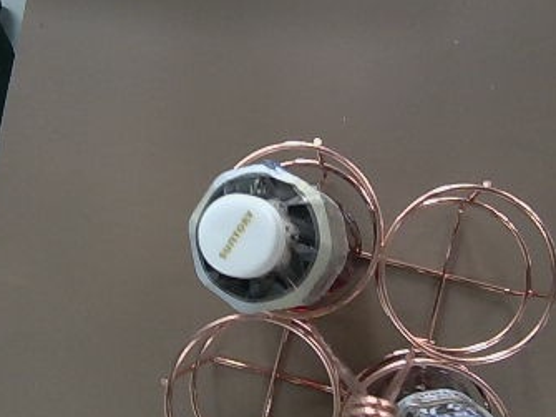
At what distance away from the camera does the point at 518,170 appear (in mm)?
486

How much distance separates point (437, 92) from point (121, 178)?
212 mm

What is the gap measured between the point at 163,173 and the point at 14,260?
11.3 cm

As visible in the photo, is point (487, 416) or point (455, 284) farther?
point (455, 284)

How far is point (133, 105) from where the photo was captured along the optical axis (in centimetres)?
51.4

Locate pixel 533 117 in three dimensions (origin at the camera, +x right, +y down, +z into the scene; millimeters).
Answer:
(162, -58, 488)

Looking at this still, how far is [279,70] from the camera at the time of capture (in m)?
0.51

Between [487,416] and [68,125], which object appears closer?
[487,416]

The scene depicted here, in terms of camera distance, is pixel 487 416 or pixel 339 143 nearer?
pixel 487 416

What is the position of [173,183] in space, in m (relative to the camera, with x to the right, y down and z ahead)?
(-0.068, -0.016, 0.506)

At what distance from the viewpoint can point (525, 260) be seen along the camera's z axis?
480 mm

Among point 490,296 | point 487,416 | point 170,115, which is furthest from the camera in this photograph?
point 170,115

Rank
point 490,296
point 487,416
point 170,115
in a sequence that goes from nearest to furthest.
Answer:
point 487,416 < point 490,296 < point 170,115

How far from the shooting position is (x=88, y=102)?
516mm

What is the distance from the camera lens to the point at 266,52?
1.671 ft

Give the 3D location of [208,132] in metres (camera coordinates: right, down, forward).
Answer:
(-0.045, -0.050, 0.508)

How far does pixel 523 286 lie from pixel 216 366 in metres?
0.20

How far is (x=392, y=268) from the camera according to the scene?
0.49 metres

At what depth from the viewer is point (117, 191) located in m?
0.51

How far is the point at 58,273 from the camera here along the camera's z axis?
507 millimetres

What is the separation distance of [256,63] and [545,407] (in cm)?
28.5

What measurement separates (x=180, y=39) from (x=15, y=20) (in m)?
0.18

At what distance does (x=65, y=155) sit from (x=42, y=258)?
69 millimetres
